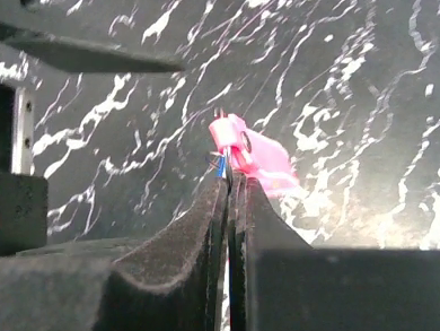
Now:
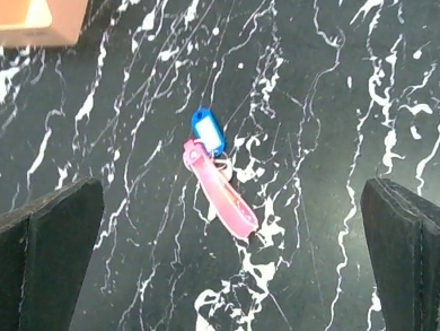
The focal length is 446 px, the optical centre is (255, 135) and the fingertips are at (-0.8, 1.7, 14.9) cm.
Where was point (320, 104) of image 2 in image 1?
[397, 101]
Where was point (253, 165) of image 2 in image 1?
[317, 136]
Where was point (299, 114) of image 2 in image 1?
[373, 104]
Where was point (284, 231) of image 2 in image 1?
[331, 206]
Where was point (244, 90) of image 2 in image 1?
[325, 63]
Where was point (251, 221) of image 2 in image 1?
[299, 186]
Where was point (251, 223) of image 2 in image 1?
[299, 187]
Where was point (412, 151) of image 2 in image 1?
out of view
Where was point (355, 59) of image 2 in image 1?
[439, 70]
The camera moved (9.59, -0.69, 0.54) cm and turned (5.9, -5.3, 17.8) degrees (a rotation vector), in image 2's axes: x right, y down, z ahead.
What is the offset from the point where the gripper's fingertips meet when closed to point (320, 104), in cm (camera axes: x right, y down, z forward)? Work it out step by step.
Match in image 1: (397, 101)
Lens distortion: small
Corrected for the turn = (397, 101) rotated by (-5.9, 5.3, -17.8) degrees = (431, 97)
Disparity in x = 431 − 320 = 111 px
Pixels from centre = 431 − 255 = 176 px
Depth = (focal length × move right − pixels from centre × move ahead) ÷ disparity = (446 × 9.59 − 176 × 0.54) ÷ 111 = (4277.14 − 95.04) ÷ 111 = 4182.1 ÷ 111 = 37.7 cm
Right of the camera = (x − centre x) × depth ÷ focal length = (320 − 255) × 37.7 ÷ 446 = 5.5 cm
Down from the camera = (y − centre y) × depth ÷ focal length = (104 − 135) × 37.7 ÷ 446 = -2.6 cm
Offset = (right, down, depth) − fingertips = (5.5, -2.6, 37.7) − (-0.8, 1.7, 14.9) = (6.3, -4.3, 22.8) cm
If I closed now, would that point be between the fingertips? no
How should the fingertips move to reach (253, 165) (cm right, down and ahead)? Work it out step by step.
Match in image 1: (317, 136)
Lens distortion: small
Corrected for the turn = (317, 136) rotated by (-5.9, 5.3, -17.8) degrees = (364, 156)
Disparity in x = 364 − 253 = 111 px
Pixels from centre = 364 − 255 = 109 px
Depth = (focal length × move right − pixels from centre × move ahead) ÷ disparity = (446 × 9.59 − 109 × 0.54) ÷ 111 = (4277.14 − 58.86) ÷ 111 = 4218.28 ÷ 111 = 38.0 cm
Right of the camera = (x − centre x) × depth ÷ focal length = (253 − 255) × 38.0 ÷ 446 = -0.2 cm
Down from the camera = (y − centre y) × depth ÷ focal length = (165 − 135) × 38.0 ÷ 446 = 2.6 cm
Offset = (right, down, depth) − fingertips = (-0.2, 2.6, 38.0) − (-0.8, 1.7, 14.9) = (0.6, 0.9, 23.1) cm
If I closed now, would that point be between the fingertips? no
